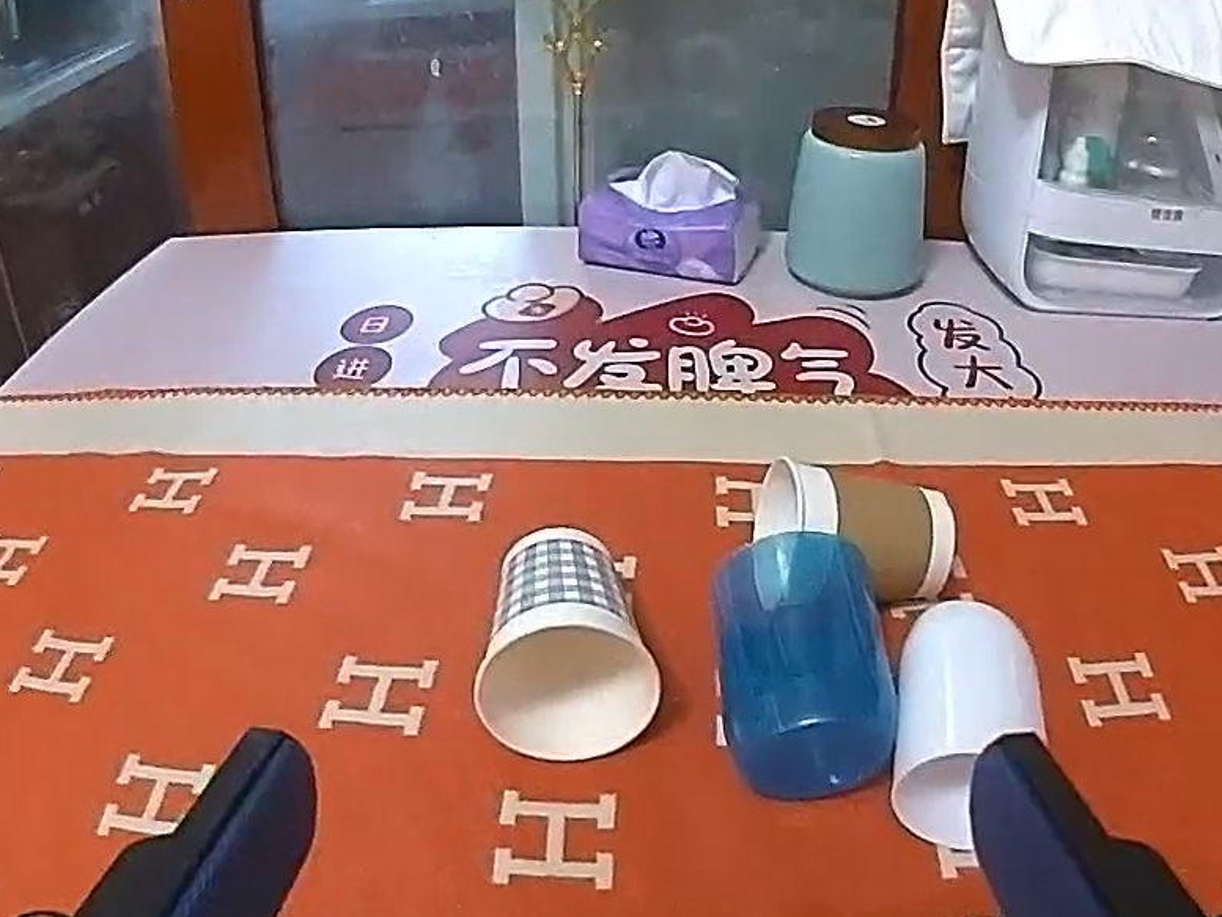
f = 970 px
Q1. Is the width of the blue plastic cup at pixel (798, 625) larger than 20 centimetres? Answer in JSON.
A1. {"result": false}

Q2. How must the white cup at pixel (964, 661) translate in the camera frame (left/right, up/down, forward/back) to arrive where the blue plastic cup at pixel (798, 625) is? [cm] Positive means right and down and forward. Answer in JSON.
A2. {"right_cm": -6.5, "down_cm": -1.3, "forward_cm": 2.0}

